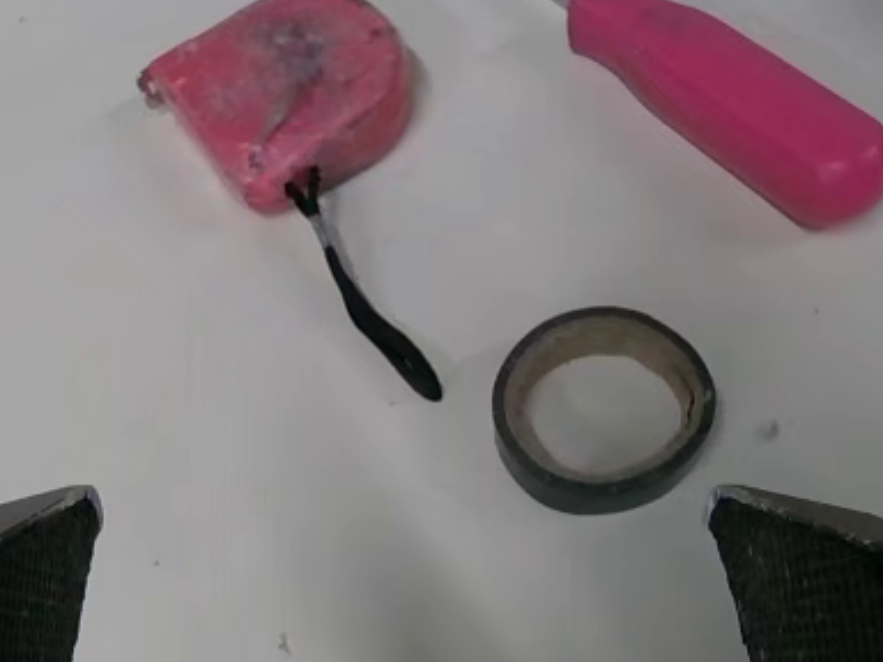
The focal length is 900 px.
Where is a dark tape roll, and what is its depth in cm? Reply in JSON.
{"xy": [601, 332], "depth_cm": 18.4}
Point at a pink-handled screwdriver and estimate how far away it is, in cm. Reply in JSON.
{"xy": [785, 132], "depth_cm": 18.3}
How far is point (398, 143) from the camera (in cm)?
22.3
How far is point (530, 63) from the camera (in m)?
0.224
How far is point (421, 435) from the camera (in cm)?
18.3
